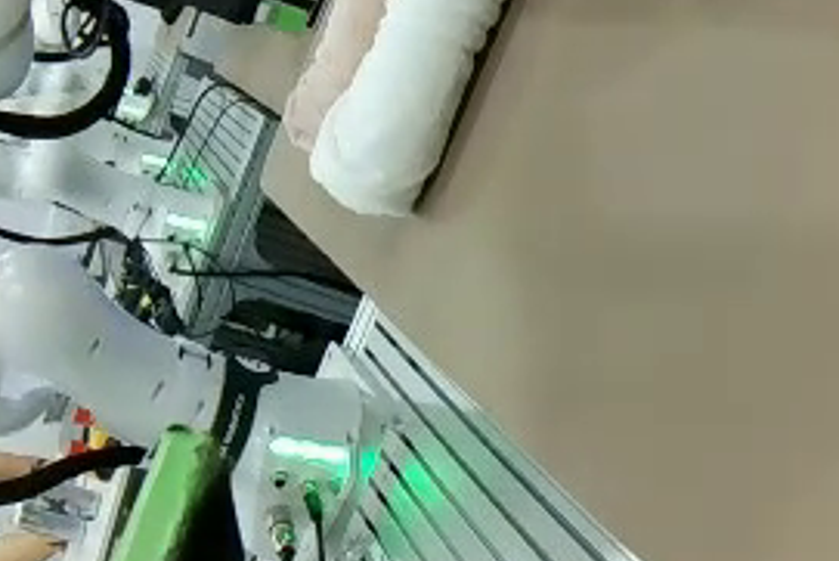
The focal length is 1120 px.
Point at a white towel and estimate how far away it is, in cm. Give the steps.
Pixel: (385, 131)
Edge pixels: (372, 47), (466, 88)
Size in the image = sqrt((466 - 372)**2 + (88 - 47)**2) = 103 px
Actual size ~ 6.9 cm
Depth = focal length * actual size / size in the image = 1120 * 6.9 / 103 = 75.0 cm
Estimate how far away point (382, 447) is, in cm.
102.7
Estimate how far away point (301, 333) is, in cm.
205.5
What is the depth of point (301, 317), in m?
2.02
